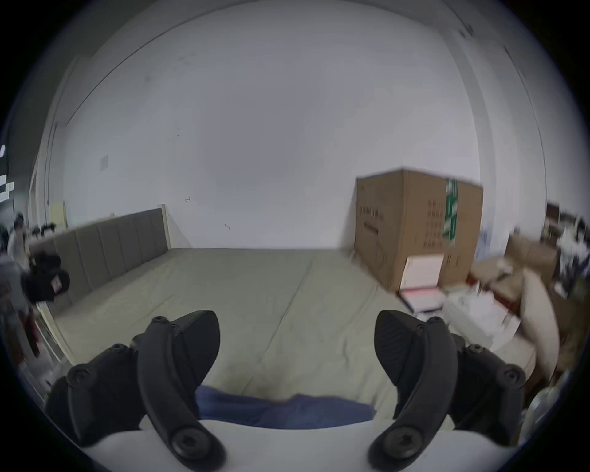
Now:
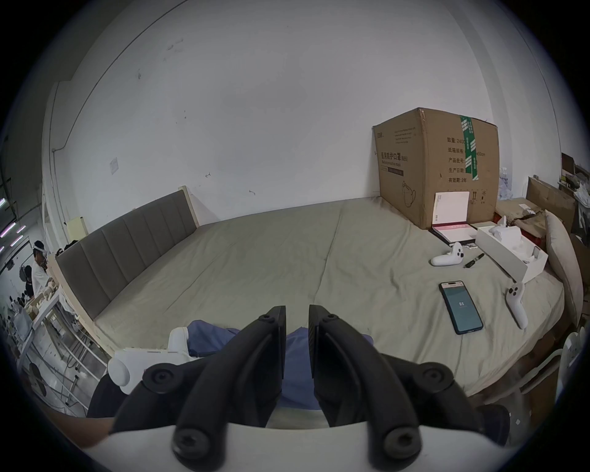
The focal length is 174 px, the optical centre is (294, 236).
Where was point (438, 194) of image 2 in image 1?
[410, 258]
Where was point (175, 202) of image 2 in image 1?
[151, 220]
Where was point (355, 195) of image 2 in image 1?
[329, 245]
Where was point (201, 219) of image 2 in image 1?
[174, 242]
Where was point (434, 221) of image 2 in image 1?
[402, 285]
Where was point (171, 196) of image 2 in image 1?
[149, 212]
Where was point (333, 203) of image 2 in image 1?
[305, 251]
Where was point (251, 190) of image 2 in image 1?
[227, 224]
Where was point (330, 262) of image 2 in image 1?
[285, 321]
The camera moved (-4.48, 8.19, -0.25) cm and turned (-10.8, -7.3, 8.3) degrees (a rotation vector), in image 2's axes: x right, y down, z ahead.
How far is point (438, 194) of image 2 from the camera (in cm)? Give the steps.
In image 1: (410, 258)
Lens distortion: too large to triangulate
Estimated depth ≈ 53.4 cm
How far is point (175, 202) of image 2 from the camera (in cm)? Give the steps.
In image 1: (151, 220)
Lens distortion: too large to triangulate
Estimated depth ≈ 112.9 cm
